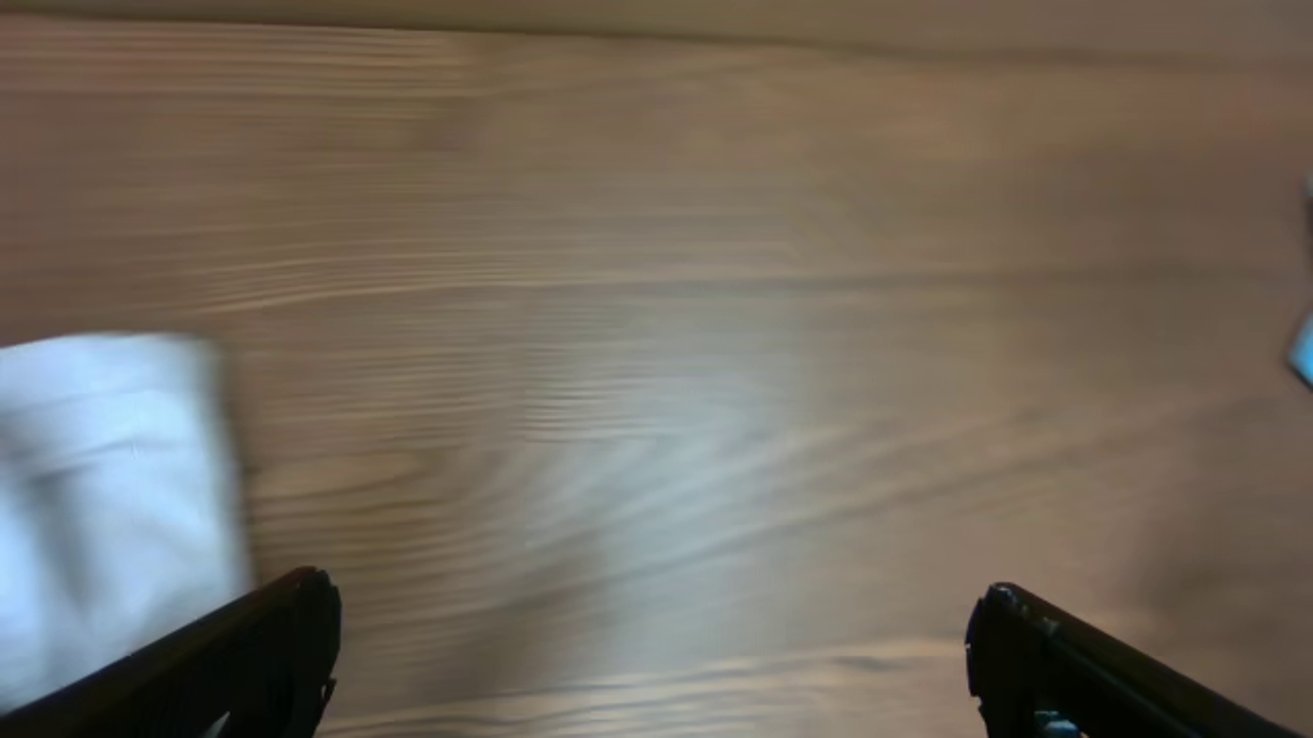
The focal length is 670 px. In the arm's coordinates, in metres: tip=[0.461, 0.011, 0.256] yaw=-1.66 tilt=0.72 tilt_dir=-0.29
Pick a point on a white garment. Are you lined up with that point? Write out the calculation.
White garment: at (120, 521)
Spot straight below the gripper: (567, 556)
Error right in the image ≈ -0.180 m
Error up in the image ≈ 0.013 m
Image right, in the arm's axes = (cos(yaw), sin(yaw)) = (cos(-1.66), sin(-1.66)) = (-0.089, -0.996)
Image up, in the arm's axes = (-sin(yaw), cos(yaw)) = (0.996, -0.089)
Move = error right × image right + error up × image up = -0.180 × (-0.089, -0.996) + 0.013 × (0.996, -0.089) = (0.029, 0.178) m
New position = tip + move = (0.461, 0.011) + (0.029, 0.178) = (0.490, 0.189) m
Length of the move = √(0.029² + 0.178²) = 0.180 m
Lined up (within 0.02 m)? 0.180 ≥ 0.02, so no
